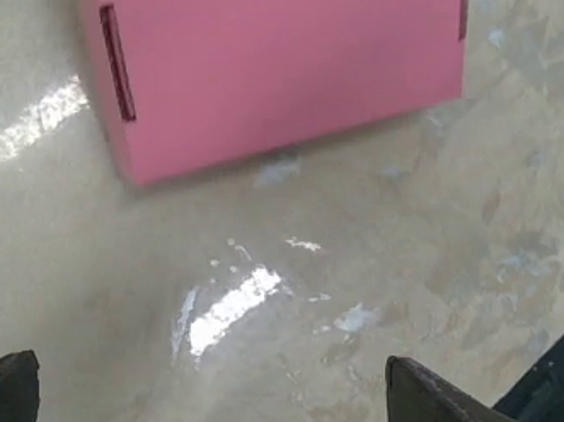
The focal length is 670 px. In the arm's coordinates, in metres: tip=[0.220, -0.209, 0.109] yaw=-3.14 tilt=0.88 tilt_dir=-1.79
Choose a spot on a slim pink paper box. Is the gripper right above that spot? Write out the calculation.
Slim pink paper box: pixel (266, 12)
Going straight down, the gripper lands at: (151, 329)
Gap right in the image ≈ 0.030 m
Gap up in the image ≈ 0.103 m
Image right, in the arm's axes = (cos(yaw), sin(yaw)) = (cos(-3.14), sin(-3.14)) = (-1.000, -0.002)
Image up, in the arm's axes = (-sin(yaw), cos(yaw)) = (0.002, -1.000)
Move = gap right × image right + gap up × image up = 0.030 × (-1.000, -0.002) + 0.103 × (0.002, -1.000) = (-0.030, -0.103) m
New position = tip + move = (0.220, -0.209) + (-0.030, -0.103) = (0.190, -0.312) m
Length of the move = √((-0.030)² + (-0.103)²) = 0.107 m
Lined up (within 0.02 m)? 0.107 ≥ 0.02, so no
